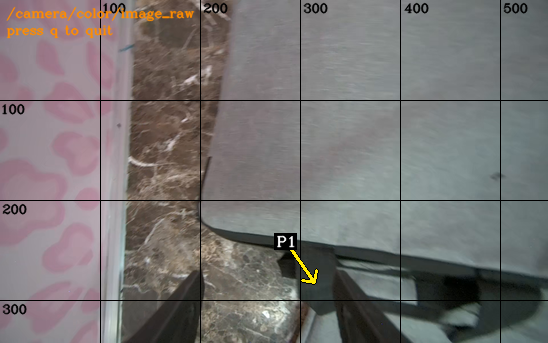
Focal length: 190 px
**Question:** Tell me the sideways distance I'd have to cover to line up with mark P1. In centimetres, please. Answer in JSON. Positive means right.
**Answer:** {"right_cm": 3.8}

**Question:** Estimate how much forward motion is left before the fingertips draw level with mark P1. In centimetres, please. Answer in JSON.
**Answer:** {"result_cm": 4.0}

